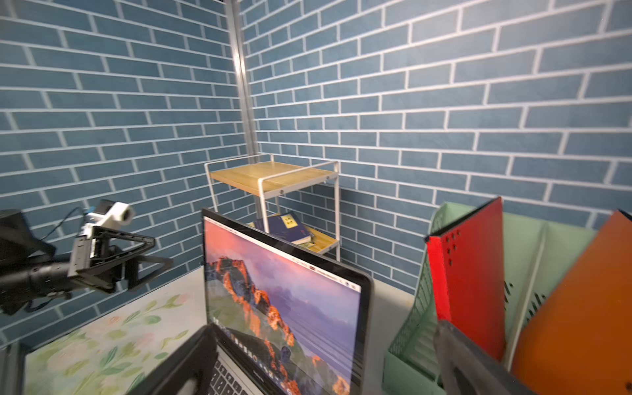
(1) What is the separation between the fingertips and the keyboard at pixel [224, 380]?
Solution: 38.1 cm
(2) How deep is the laptop lid relative to the fingertips, in the gripper's pointing direction?
Solution: 13.8 cm
(3) In the photo, does the laptop lid appear to the left of the hand? Reply YES or NO.
Solution: YES
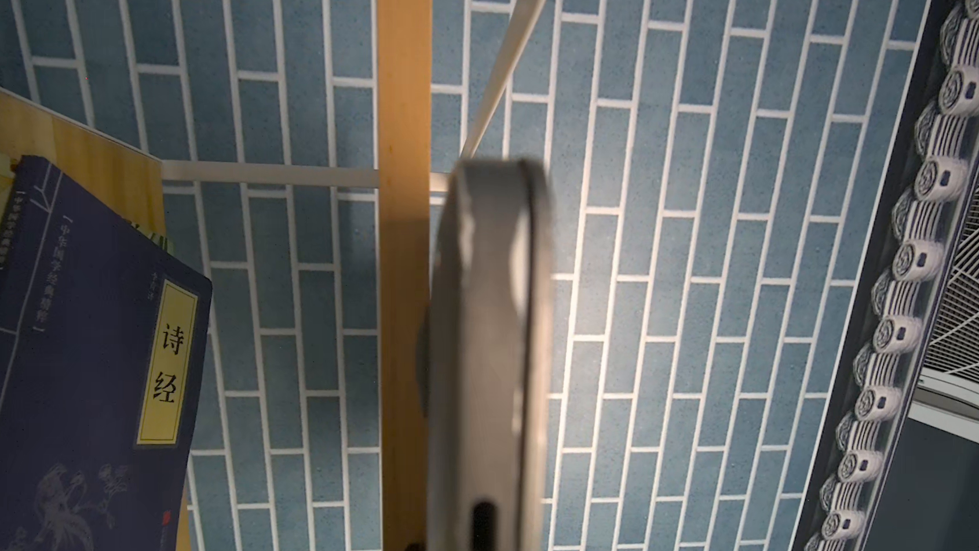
(4) What is the separation between the fingertips and the blue book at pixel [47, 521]?
Solution: 18.7 cm
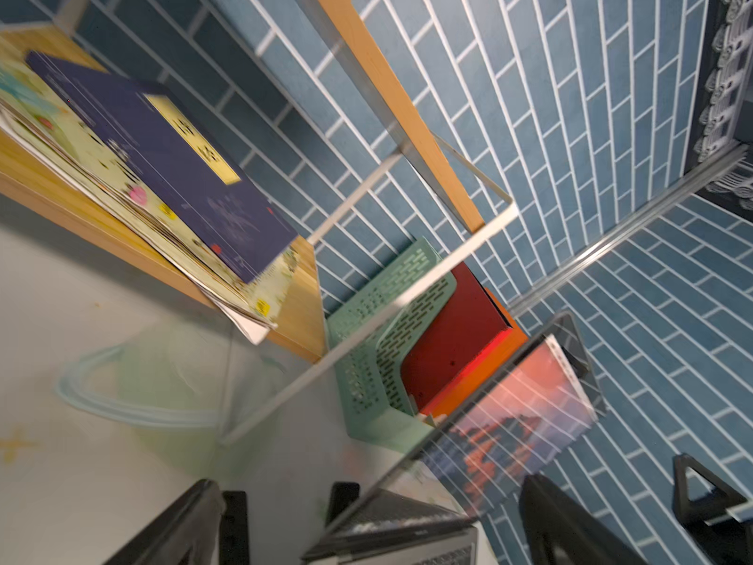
(5) What is the separation between the fingertips and the blue book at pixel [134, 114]?
Solution: 30.6 cm
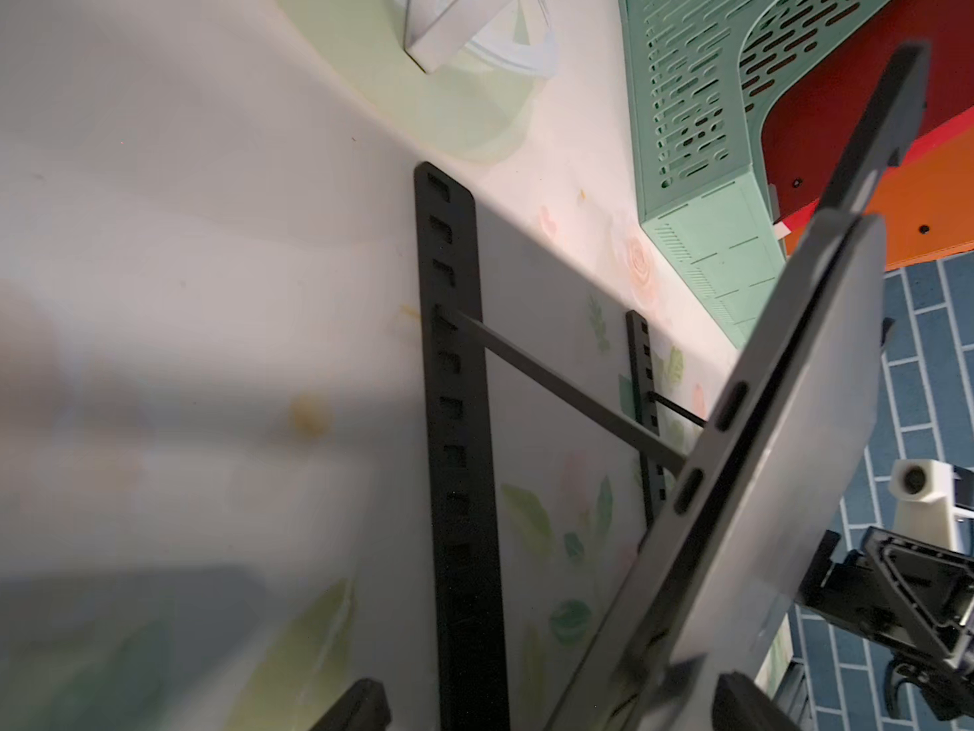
(6) What is the separation between the fingertips and the black folding stand at pixel [455, 335]?
Solution: 12.6 cm
